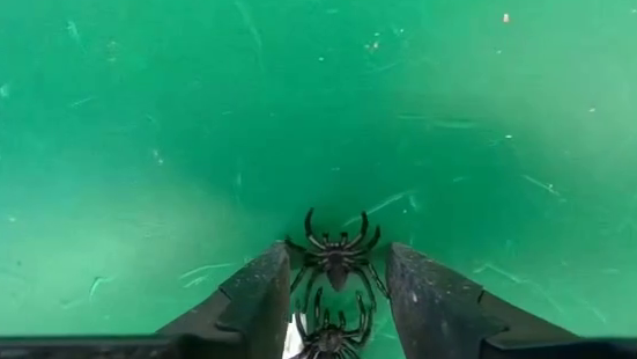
Query: Depth comparison between point (41, 297) and point (576, 19): which is farther?
Result: Point (41, 297).
Query: Find the distance between point (276, 343) and the camera.
Result: 83 mm.
Query: How far would I have to move to get from point (579, 119) to point (162, 161) in a straight line?
Result: 107 mm.
Query: Compute the depth of point (352, 163) in camera coordinates.
Result: 99 mm.
